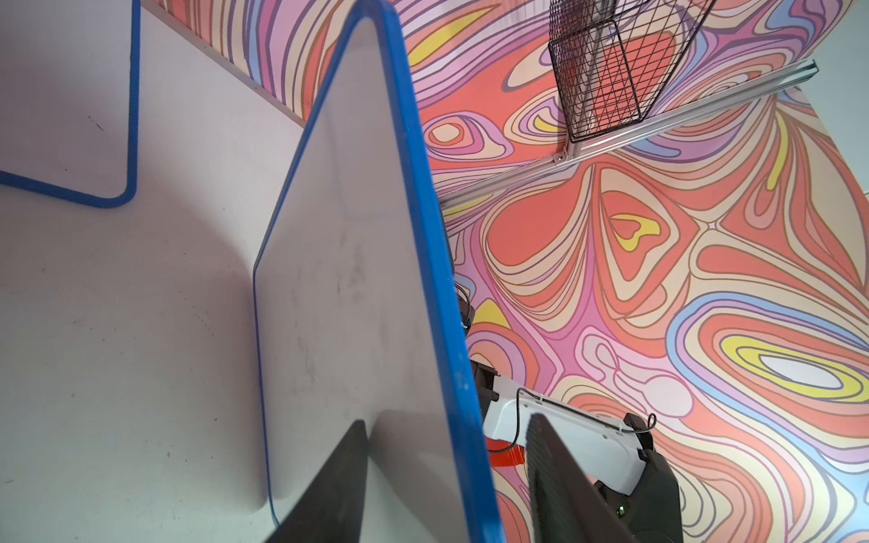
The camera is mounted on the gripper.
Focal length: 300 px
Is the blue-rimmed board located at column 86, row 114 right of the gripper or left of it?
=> left
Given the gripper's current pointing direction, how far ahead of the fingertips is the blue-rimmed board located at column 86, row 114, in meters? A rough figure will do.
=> 0.18
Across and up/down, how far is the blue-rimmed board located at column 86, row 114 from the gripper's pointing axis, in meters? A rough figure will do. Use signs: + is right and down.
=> -0.25, -0.08
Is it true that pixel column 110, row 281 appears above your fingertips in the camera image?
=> yes
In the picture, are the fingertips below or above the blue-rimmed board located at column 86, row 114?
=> below
